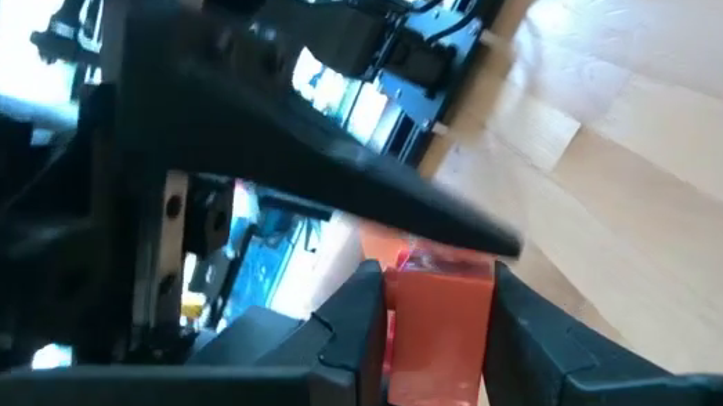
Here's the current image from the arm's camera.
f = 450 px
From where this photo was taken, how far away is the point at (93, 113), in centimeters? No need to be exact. about 10 cm
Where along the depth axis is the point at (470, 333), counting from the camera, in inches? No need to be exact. about 3 in
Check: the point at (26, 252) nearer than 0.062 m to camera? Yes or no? no
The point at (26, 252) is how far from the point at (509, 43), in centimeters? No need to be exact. about 44 cm
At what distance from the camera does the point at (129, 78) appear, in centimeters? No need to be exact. about 8 cm
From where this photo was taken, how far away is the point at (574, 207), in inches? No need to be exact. about 12 in
